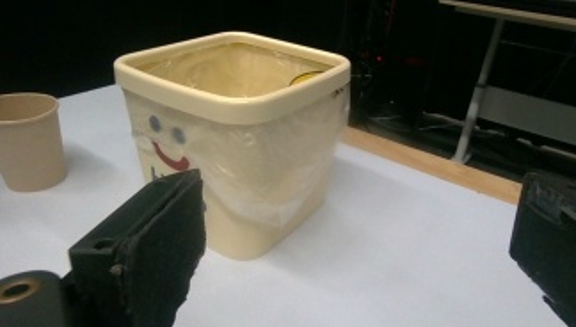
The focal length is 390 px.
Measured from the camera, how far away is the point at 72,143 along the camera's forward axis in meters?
0.506

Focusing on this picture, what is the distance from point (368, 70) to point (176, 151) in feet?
6.406

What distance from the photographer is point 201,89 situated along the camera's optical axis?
40.2 cm

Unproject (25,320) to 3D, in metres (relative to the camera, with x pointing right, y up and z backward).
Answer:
(-0.037, -0.022, -0.057)

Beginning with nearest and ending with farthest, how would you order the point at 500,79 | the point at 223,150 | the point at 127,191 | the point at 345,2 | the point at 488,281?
the point at 223,150
the point at 488,281
the point at 127,191
the point at 345,2
the point at 500,79

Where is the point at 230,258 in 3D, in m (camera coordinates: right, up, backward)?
(-0.049, -0.083, -0.338)

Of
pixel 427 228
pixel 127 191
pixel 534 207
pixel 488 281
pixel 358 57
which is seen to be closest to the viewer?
pixel 534 207

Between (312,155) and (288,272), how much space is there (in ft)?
0.331

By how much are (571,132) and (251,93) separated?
1.717m

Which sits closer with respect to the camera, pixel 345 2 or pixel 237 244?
pixel 237 244

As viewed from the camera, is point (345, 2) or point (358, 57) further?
point (358, 57)

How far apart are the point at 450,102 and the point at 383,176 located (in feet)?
5.539

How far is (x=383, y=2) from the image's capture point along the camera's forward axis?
1956mm

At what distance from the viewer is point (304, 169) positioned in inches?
12.66

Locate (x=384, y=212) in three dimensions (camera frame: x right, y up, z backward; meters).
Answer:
(0.104, -0.052, -0.405)

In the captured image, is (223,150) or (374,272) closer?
(223,150)

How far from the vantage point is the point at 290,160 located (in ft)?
0.991

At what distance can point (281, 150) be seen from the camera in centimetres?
29.1

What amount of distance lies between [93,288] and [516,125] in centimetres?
197.1

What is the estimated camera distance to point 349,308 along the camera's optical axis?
294 mm

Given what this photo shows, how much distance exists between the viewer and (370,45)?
6.774ft

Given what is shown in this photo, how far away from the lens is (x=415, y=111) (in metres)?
2.050

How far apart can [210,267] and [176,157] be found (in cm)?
9.6
